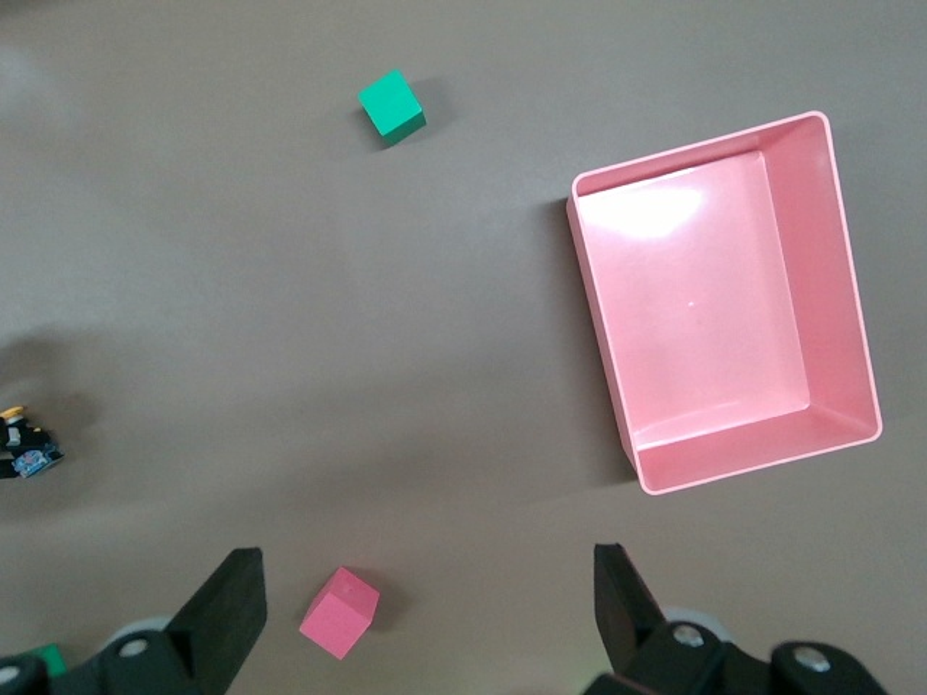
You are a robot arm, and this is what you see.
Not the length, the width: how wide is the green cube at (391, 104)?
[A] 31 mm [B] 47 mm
B
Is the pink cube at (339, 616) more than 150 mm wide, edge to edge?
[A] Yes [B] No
B
